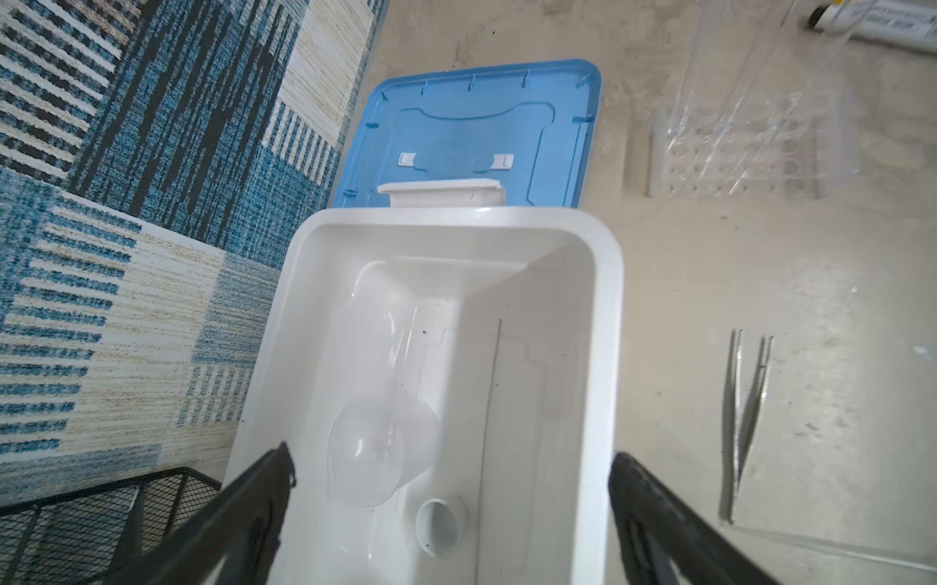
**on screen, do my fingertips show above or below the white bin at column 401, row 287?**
below

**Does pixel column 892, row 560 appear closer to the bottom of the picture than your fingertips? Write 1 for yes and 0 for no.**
1

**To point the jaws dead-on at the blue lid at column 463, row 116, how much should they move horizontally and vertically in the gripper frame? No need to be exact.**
3 centimetres to the right, 8 centimetres up

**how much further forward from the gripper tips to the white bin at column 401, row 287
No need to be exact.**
about 27 centimetres

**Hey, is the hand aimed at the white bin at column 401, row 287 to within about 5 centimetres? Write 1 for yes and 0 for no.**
0

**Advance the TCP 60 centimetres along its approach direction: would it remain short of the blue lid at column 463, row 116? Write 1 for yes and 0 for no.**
0

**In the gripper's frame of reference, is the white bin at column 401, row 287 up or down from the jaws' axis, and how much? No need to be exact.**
8 centimetres down

